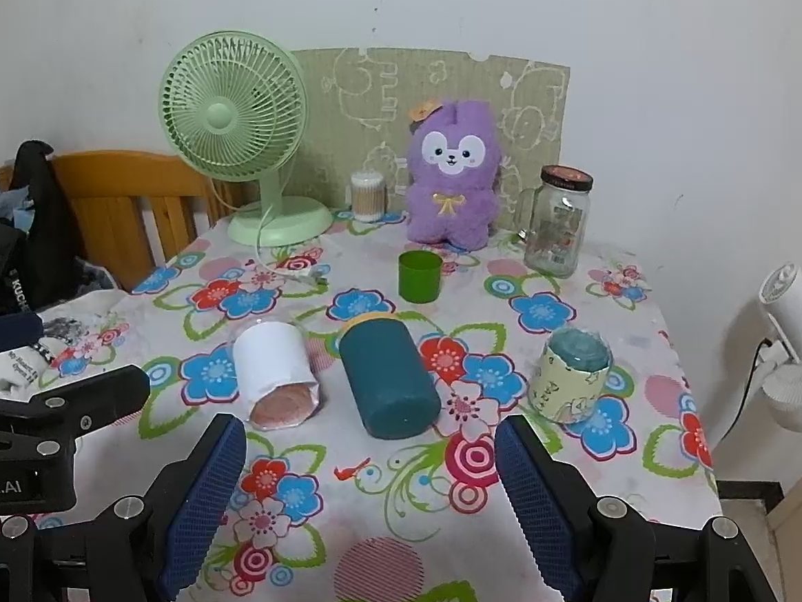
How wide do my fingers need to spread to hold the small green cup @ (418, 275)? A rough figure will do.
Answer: 5 centimetres
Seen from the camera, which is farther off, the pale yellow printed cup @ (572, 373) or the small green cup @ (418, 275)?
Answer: The small green cup
